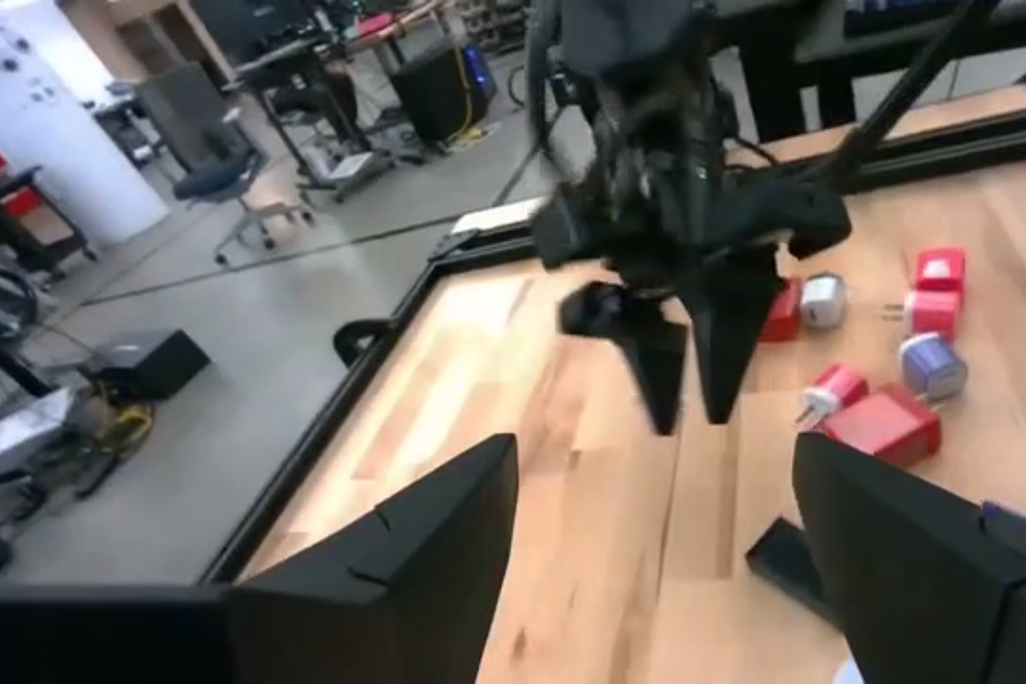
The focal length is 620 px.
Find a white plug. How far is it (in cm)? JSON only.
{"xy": [821, 303], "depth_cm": 49.1}
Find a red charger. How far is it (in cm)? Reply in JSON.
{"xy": [886, 426], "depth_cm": 37.5}
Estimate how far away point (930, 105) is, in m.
0.722
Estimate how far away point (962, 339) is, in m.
0.445
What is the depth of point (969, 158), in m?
0.603
